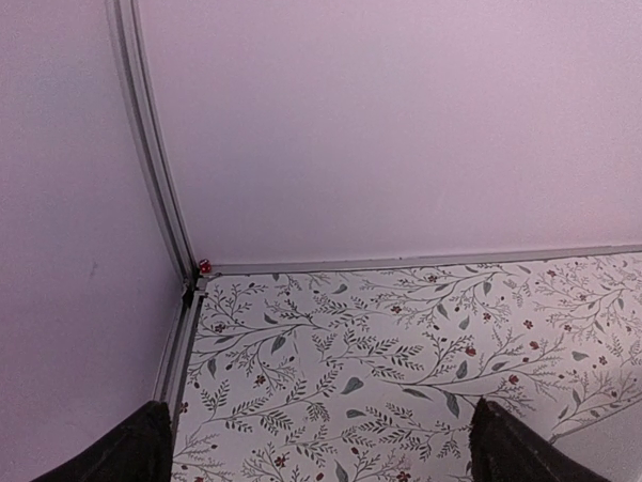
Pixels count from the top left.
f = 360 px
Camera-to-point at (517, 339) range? 47.1 cm
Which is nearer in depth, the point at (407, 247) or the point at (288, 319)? the point at (288, 319)
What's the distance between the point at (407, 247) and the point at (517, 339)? 24.2 cm
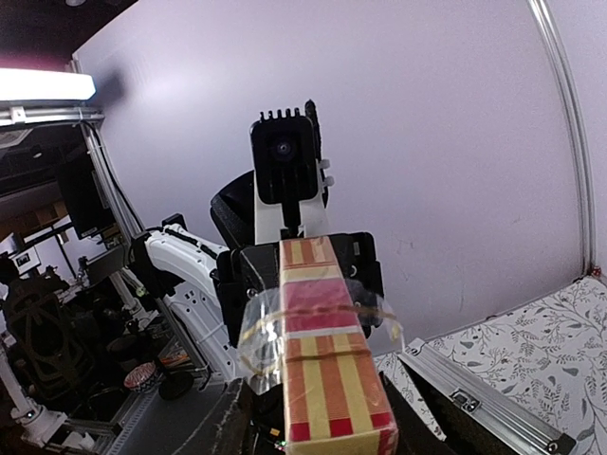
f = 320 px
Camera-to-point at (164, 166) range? 66.6 cm
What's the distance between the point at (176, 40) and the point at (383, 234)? 60.5 cm
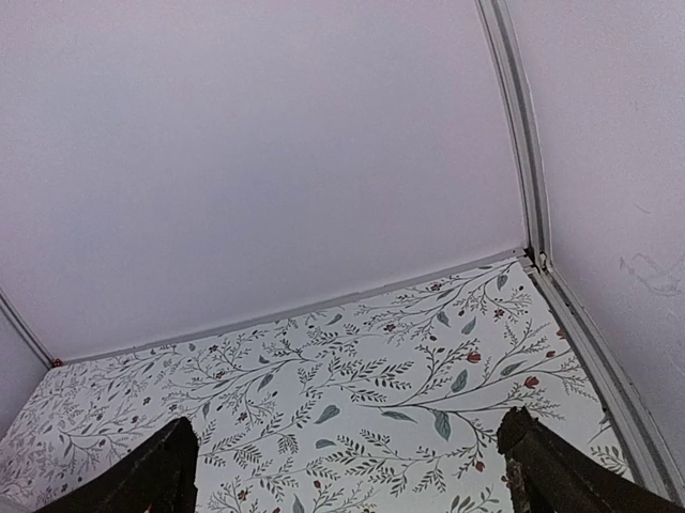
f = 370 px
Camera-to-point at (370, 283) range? 56.8 cm
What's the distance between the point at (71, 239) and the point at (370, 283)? 57.4 cm
